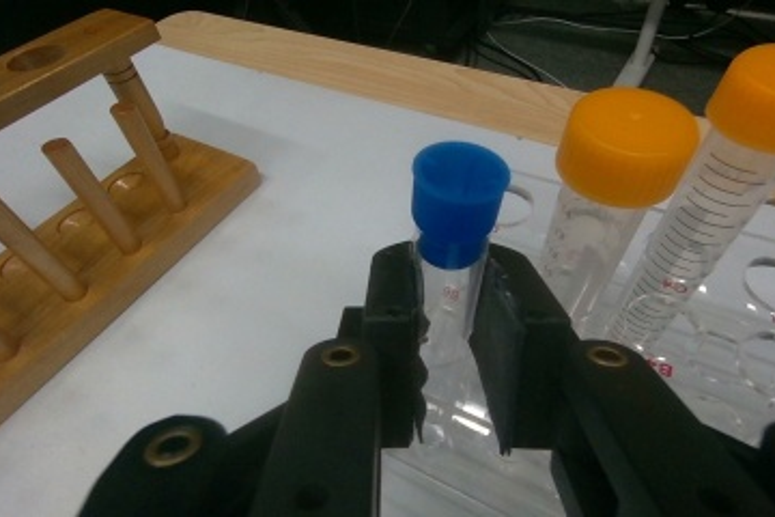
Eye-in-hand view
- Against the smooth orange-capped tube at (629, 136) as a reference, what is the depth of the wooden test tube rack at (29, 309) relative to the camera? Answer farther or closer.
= farther
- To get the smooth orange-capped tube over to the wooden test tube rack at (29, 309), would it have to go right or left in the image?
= left
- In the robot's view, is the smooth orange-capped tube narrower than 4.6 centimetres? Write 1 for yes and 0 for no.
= 1
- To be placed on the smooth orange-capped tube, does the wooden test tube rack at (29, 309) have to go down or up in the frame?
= up
